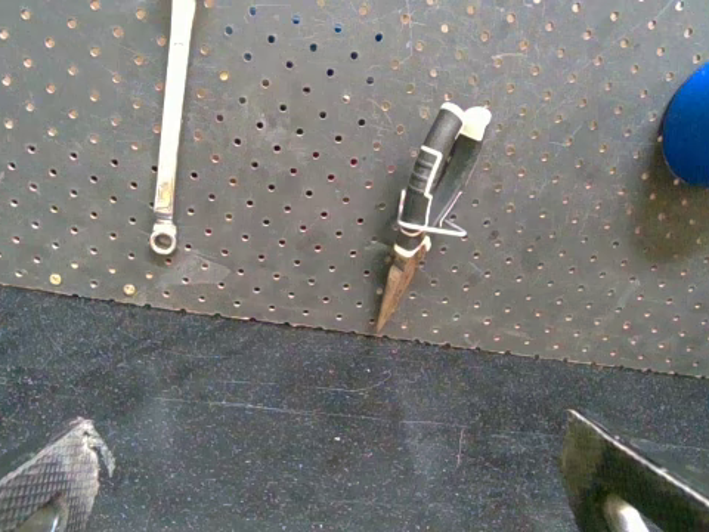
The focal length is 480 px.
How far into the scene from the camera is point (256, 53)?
0.30 m

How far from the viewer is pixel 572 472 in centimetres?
9.1

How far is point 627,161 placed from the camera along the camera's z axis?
1.144ft

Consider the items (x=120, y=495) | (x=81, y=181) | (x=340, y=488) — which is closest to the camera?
(x=120, y=495)

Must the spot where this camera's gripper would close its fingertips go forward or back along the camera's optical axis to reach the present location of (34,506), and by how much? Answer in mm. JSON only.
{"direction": "back", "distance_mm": 19}

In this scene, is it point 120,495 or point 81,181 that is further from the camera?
point 81,181

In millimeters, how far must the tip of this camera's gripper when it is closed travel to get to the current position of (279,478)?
188

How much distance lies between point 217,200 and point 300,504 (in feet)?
0.66

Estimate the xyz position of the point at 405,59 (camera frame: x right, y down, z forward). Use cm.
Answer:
(3.2, -13.1, 30.8)

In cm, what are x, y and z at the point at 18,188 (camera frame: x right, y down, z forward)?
(-23.1, -5.3, 30.9)

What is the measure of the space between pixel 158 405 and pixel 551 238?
29.6cm

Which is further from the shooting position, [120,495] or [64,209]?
[64,209]

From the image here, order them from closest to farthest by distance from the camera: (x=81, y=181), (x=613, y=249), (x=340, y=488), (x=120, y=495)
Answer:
(x=120, y=495), (x=340, y=488), (x=81, y=181), (x=613, y=249)

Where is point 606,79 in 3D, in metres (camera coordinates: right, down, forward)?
(0.164, -0.122, 0.325)

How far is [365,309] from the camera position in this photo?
14.95 inches

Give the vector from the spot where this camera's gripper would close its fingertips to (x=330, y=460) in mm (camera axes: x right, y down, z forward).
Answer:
(-7, 78, 184)

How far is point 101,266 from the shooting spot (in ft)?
1.11

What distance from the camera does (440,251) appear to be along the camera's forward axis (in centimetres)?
36.0

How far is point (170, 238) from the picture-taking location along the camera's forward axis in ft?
1.09

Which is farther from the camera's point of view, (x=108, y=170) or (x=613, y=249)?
(x=613, y=249)

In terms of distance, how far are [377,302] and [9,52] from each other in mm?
298

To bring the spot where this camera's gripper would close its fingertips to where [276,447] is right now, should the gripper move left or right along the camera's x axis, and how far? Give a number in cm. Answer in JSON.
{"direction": "left", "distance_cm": 3.8}

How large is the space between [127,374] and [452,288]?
0.781ft

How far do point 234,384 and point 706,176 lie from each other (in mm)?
338

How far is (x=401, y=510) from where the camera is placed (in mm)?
264

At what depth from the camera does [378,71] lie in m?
0.31

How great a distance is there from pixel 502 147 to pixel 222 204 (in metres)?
0.20
